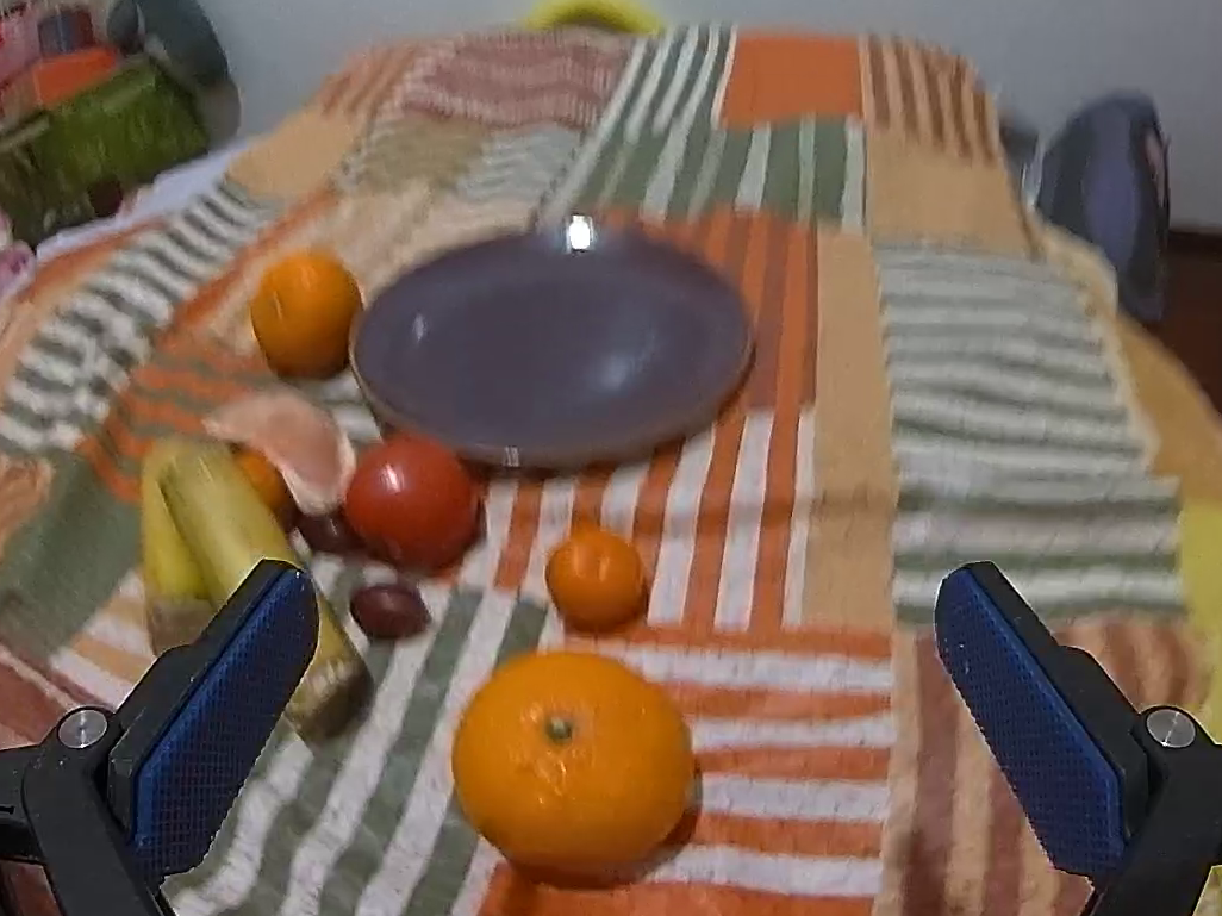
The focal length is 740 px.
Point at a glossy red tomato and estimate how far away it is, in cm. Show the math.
Position in the image: (412, 503)
Endpoints: (353, 475), (478, 538)
Size in the image = √((478 - 353)² + (538 - 475)²) = 140 px
Physical size ≈ 5.2 cm
Distance from the camera = focal length × physical size / size in the image = 740 × 5.2 / 140 = 27.5 cm
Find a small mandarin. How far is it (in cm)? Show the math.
Position in the image: (597, 580)
Endpoints: (572, 529), (621, 627)
Size in the image = √((621 - 572)² + (627 - 529)²) = 110 px
Physical size ≈ 3.8 cm
Distance from the camera = focal length × physical size / size in the image = 740 × 3.8 / 110 = 25.6 cm
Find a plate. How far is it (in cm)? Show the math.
Position in the image: (555, 351)
Endpoints: (365, 395), (747, 307)
Size in the image = √((747 - 365)² + (395 - 307)²) = 392 px
Physical size ≈ 18.7 cm
Distance from the camera = focal length × physical size / size in the image = 740 × 18.7 / 392 = 35.3 cm
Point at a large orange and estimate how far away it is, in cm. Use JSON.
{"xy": [573, 759], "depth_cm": 16.5}
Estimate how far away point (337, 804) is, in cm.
18.5
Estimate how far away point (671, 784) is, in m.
0.171
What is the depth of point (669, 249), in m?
0.404
